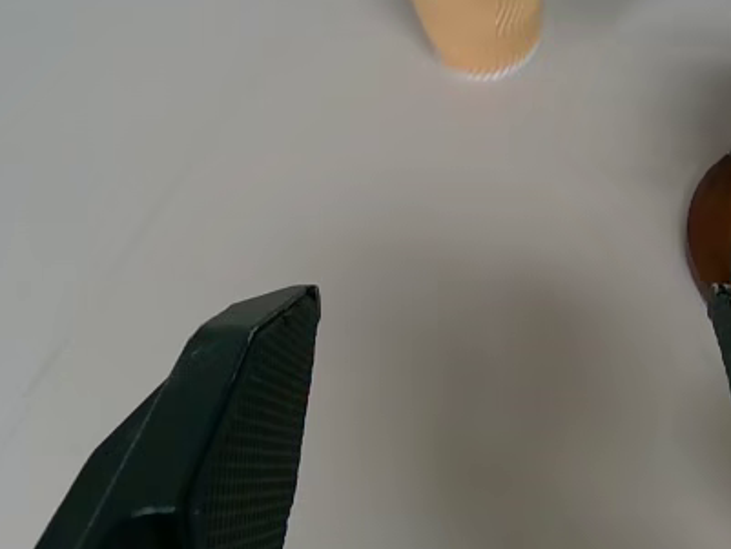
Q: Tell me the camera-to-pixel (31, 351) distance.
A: Roughly 35.4 cm from the viewpoint.
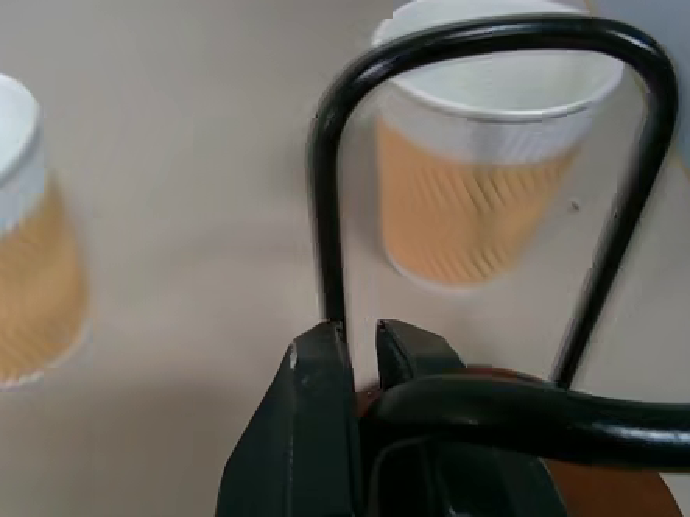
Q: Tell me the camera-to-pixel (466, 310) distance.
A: Roughly 23.6 cm from the viewpoint.
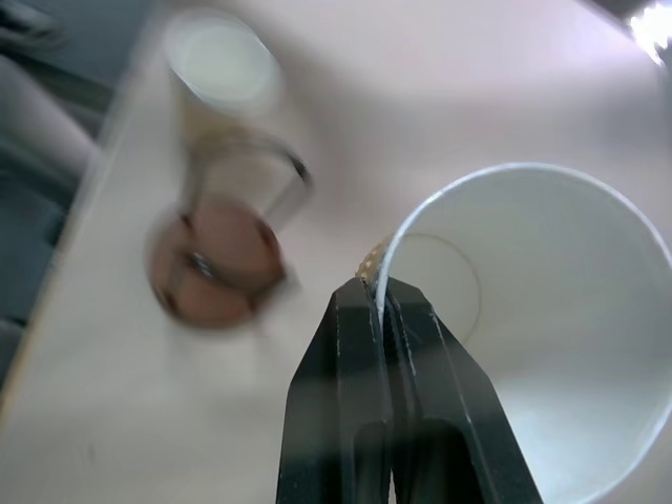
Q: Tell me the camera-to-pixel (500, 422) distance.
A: Roughly 6.1 cm from the viewpoint.
